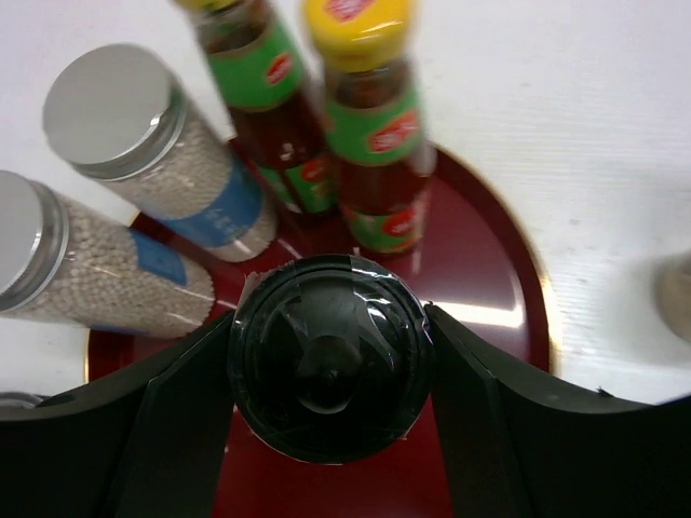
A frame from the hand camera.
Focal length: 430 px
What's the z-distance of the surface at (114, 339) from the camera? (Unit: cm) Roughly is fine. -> around 30 centimetres
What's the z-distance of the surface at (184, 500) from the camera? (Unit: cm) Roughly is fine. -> around 9 centimetres
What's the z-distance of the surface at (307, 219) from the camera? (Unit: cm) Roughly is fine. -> around 30 centimetres
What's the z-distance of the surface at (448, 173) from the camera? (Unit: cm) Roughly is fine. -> around 29 centimetres
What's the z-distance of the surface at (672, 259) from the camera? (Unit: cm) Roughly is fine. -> around 27 centimetres
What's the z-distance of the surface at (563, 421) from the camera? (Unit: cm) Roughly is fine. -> around 5 centimetres
